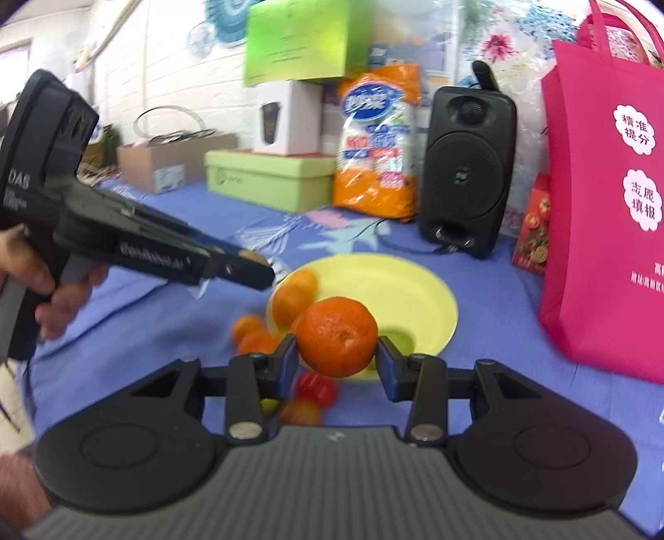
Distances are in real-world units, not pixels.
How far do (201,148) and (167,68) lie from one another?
1.717 feet

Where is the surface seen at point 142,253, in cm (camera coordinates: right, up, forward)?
(-8.8, 0.6, 12.3)

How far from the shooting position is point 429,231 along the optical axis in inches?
16.97

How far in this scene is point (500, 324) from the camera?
28.2 centimetres

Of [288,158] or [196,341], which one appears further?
[288,158]

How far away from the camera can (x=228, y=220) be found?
0.488 meters

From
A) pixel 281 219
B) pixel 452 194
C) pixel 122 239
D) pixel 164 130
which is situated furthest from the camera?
pixel 164 130

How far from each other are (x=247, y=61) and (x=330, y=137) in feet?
0.859

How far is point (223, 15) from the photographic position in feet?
1.981

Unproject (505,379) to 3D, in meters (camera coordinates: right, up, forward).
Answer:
(0.050, -0.033, 0.075)

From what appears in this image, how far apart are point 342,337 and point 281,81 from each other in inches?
20.96

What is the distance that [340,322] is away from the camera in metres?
0.125

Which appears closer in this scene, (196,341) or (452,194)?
(196,341)

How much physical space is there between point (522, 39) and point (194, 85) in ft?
2.949

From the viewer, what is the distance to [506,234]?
0.474 m

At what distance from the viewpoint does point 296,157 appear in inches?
20.54

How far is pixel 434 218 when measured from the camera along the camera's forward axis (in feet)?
1.364

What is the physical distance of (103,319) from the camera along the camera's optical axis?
10.44 inches

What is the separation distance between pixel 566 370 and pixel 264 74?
681 millimetres

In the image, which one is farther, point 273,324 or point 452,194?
point 452,194

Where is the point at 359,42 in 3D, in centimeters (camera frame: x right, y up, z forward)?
(4.4, 38.8, 43.2)

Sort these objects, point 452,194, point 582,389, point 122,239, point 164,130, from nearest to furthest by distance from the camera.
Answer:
point 122,239, point 582,389, point 452,194, point 164,130

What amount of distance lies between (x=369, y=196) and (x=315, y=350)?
0.405m
